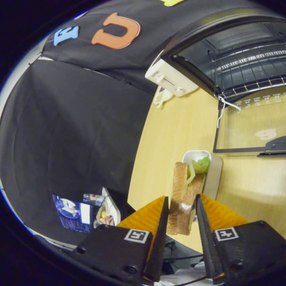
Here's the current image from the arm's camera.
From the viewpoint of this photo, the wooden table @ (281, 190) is 3.4in away.
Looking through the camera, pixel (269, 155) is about 4.8in away.
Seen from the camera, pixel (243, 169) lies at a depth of 6.3in.
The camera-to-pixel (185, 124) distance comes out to 13.9in.
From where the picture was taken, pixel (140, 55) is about 23.7in away.
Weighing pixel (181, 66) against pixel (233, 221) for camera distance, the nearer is pixel (233, 221).
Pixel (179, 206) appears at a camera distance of 4.4in.
